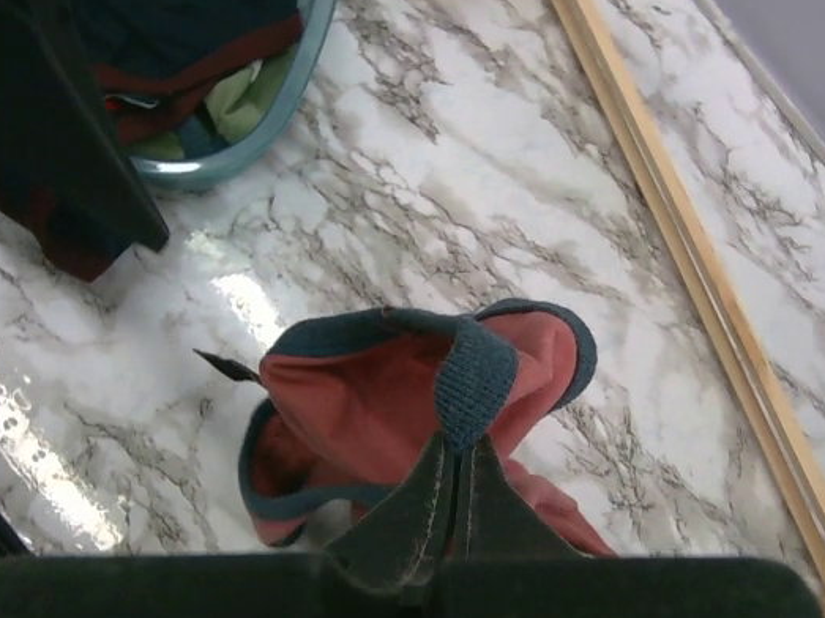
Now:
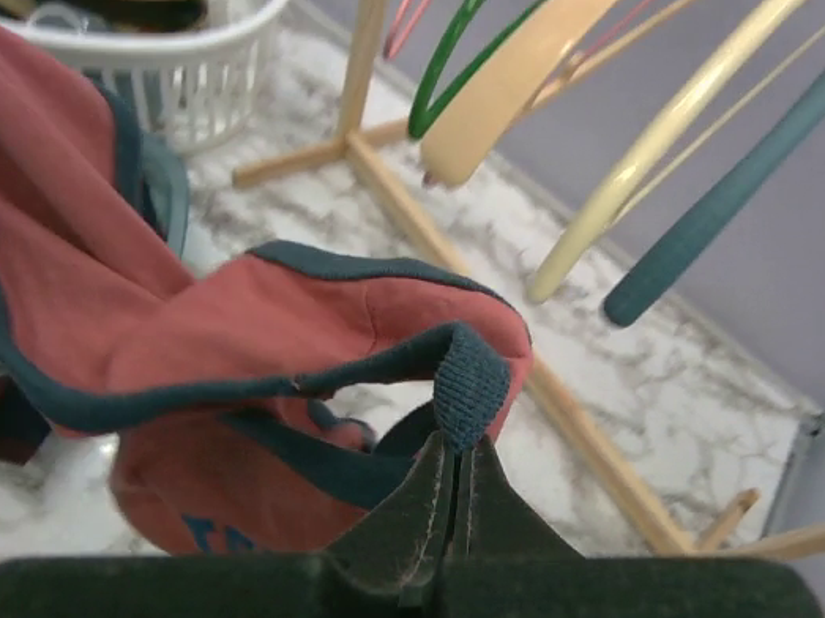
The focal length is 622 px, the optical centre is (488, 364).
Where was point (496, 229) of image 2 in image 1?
[705, 114]
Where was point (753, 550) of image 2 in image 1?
out of view
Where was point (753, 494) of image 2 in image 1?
out of view
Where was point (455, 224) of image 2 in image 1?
[656, 95]
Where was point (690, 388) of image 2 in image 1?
out of view
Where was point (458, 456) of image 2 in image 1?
on the gripper
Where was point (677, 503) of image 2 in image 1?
out of view
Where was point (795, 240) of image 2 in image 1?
out of view
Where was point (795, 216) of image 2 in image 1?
out of view
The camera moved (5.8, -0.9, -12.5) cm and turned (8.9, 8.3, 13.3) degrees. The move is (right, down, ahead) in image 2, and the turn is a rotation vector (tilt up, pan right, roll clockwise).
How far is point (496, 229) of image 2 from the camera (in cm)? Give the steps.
In image 1: (705, 114)
Lens distortion: small
Corrected for the turn = (705, 114) rotated by (-8.9, -8.3, -13.3) degrees = (554, 197)
Disparity in x = 554 - 496 = 58 px
Pixels from centre = 554 - 488 = 66 px
Depth = (focal length × move right - pixels from centre × move ahead) / disparity = (622 × 5.8 - 66 × (-12.5)) / 58 = (3607.6 - (-825)) / 58 = 4432.6 / 58 = 76.4 cm
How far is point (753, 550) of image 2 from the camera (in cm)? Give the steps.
In image 1: out of view, so can't triangulate
Depth by eye ≈ 51.9 cm
